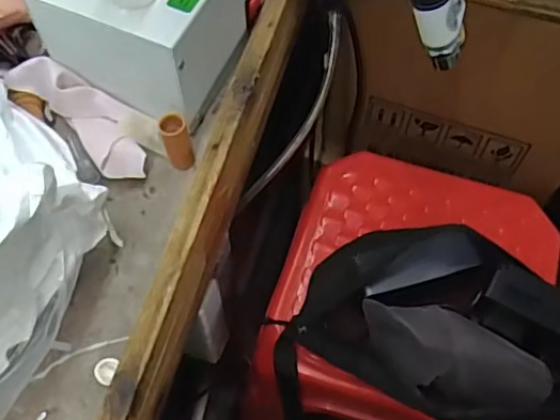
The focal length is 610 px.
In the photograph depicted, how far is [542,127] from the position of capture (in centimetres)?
69.3

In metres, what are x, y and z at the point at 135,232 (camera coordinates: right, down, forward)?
(-0.112, 0.018, 0.476)

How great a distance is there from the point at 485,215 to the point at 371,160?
0.145 m

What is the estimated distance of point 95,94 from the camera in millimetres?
515

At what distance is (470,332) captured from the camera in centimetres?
55.4

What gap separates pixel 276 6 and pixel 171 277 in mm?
271

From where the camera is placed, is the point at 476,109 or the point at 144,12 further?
the point at 476,109

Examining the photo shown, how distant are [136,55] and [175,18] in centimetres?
4.1

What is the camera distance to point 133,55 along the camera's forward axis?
0.458m

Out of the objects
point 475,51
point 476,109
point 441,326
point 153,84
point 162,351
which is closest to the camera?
point 162,351

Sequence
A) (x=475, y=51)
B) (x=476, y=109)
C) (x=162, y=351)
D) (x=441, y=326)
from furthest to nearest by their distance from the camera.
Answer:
(x=476, y=109) > (x=475, y=51) > (x=441, y=326) > (x=162, y=351)

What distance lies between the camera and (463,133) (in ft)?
2.452

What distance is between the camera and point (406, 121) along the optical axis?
2.528 ft

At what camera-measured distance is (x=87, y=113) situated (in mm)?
510

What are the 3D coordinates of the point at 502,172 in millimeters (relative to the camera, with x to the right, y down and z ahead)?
(285, -47, 779)

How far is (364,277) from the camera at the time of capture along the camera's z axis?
1.919 feet

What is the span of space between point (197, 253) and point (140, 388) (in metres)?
0.107

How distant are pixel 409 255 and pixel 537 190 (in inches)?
11.52

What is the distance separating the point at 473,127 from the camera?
2.403 ft

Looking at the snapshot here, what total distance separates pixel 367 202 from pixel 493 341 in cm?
21.8

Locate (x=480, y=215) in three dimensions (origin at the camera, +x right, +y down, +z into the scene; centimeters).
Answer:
(22.7, 0.6, 68.7)

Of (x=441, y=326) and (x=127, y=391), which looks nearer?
(x=127, y=391)

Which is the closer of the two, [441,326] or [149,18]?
[149,18]
